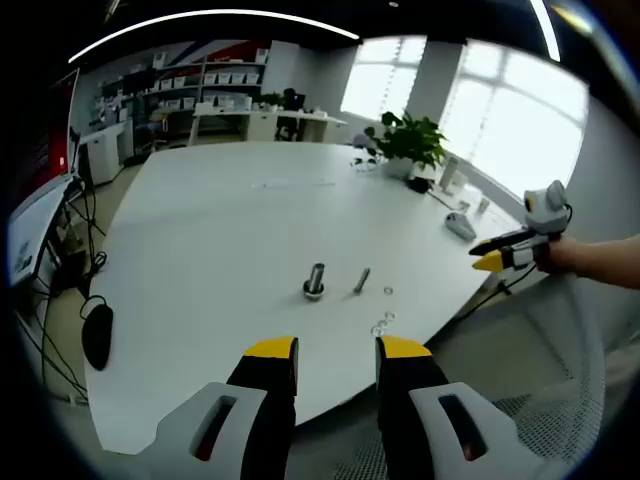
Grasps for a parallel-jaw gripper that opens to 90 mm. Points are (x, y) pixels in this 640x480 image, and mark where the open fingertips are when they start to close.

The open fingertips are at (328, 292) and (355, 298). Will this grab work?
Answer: No

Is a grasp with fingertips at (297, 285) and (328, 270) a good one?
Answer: Yes

